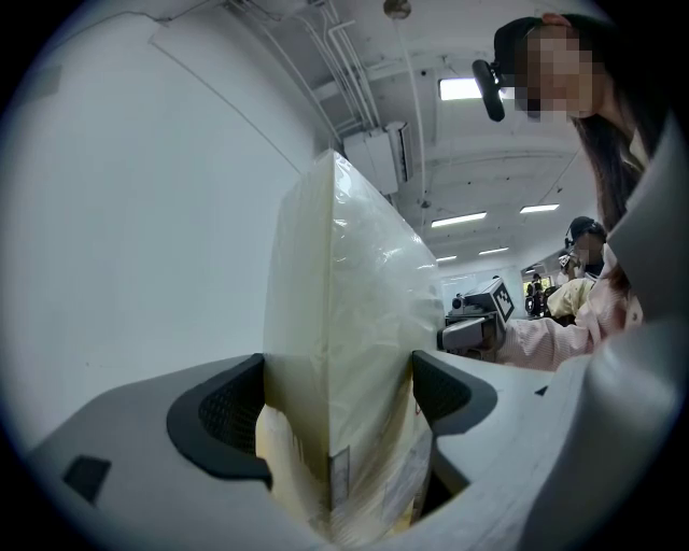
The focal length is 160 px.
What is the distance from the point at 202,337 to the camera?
0.38 meters

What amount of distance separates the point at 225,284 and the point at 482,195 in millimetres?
4909

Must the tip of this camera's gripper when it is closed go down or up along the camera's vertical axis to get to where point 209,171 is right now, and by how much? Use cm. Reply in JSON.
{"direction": "up", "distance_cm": 42.6}

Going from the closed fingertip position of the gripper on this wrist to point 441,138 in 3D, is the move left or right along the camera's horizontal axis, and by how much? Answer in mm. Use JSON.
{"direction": "right", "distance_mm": 1427}

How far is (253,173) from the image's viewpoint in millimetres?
626

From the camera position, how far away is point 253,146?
2.014ft

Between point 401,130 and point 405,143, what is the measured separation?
17.6cm

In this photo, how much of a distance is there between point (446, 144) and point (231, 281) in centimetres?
311.5

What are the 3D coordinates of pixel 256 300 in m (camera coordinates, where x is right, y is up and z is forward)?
(-0.354, -0.107, 0.607)

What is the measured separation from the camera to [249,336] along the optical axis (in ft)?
1.78

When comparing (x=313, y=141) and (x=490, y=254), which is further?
(x=490, y=254)

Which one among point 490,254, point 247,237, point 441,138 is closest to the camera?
point 247,237

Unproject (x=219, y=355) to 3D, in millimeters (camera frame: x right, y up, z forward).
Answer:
(-404, -263, 415)

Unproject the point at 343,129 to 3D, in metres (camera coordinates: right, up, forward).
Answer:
(-0.003, 1.580, 1.419)

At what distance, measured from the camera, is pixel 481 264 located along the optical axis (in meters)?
4.52

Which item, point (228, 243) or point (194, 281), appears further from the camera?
point (228, 243)

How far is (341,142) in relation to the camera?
151.9 centimetres

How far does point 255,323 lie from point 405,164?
219.8 cm

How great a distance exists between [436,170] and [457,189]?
2.996ft

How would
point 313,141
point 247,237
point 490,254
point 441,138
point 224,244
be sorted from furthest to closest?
point 490,254 > point 441,138 > point 313,141 > point 247,237 > point 224,244

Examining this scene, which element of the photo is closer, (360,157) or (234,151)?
(234,151)

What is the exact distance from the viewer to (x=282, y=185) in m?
0.82

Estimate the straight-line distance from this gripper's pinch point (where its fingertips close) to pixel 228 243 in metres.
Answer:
0.61

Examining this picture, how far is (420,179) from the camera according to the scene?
253.3cm

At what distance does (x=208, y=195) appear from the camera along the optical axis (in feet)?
1.42

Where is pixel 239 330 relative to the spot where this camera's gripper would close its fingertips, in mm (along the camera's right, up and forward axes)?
(-384, -150, 398)

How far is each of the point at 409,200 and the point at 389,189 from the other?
146.9 centimetres
